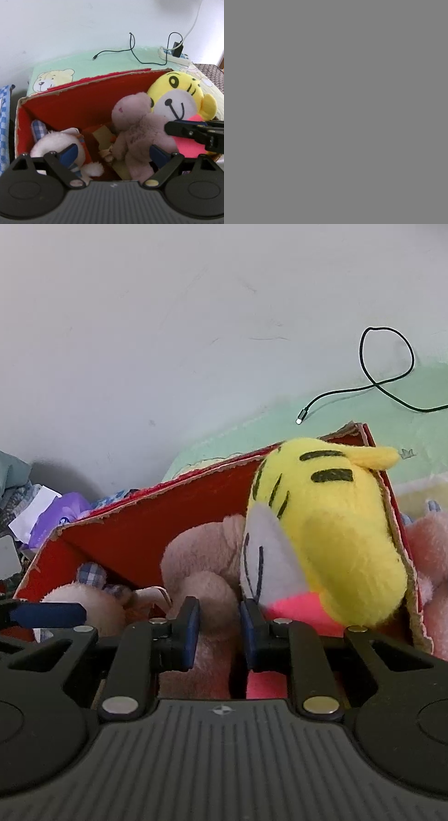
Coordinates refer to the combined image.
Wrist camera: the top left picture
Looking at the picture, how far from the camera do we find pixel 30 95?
353mm

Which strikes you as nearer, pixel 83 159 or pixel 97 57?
pixel 83 159

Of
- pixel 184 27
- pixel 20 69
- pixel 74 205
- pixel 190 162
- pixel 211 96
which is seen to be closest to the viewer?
pixel 74 205

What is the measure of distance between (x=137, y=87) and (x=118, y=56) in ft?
1.14

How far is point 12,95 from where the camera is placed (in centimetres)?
51.6

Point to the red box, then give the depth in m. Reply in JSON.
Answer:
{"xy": [80, 103], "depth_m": 0.216}

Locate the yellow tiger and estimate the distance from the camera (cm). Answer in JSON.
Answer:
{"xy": [176, 98], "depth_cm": 17.6}

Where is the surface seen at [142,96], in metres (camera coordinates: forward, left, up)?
(0.204, -0.050, 0.025)

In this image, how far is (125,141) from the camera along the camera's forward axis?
0.19 m

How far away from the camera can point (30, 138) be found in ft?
0.53

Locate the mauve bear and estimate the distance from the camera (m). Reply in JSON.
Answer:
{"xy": [138, 130], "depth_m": 0.178}

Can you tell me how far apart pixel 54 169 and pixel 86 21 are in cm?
54.5

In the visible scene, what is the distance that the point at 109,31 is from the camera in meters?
0.49

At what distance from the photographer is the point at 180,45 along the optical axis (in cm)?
46.1

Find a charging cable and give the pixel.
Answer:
(131, 48)

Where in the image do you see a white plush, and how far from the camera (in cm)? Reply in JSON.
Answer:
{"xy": [59, 146], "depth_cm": 14.4}

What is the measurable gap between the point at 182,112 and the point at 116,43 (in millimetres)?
512

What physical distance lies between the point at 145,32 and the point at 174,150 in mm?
611

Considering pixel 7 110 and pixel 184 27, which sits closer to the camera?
pixel 7 110

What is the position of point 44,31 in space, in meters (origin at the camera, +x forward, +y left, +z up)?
(0.383, 0.270, 0.324)

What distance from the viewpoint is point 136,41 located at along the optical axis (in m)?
0.58

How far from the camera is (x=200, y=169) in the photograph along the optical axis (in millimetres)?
61
